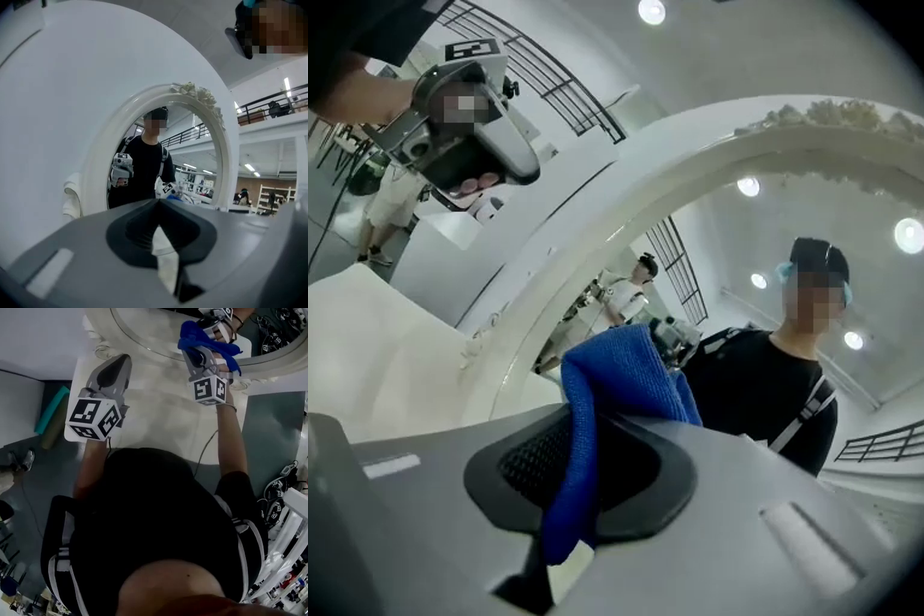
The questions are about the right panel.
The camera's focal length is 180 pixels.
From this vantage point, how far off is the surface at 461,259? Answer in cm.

85.7 cm

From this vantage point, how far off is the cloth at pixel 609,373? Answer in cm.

9.7 cm

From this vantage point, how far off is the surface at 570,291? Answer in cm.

26.1 cm

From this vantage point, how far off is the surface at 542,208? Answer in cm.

97.4 cm

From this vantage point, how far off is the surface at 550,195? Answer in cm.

95.8 cm

